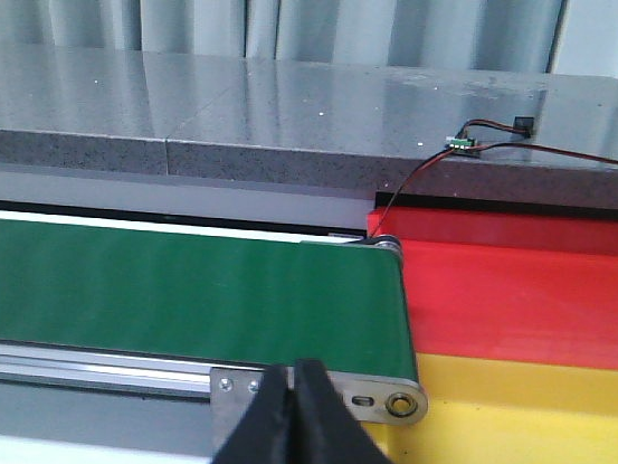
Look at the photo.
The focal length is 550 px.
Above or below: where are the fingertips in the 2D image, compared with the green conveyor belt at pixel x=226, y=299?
below
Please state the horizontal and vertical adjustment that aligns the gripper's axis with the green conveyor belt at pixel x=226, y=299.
1.7 inches to the left and 3.1 inches down
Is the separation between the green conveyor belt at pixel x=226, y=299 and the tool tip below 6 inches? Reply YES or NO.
NO
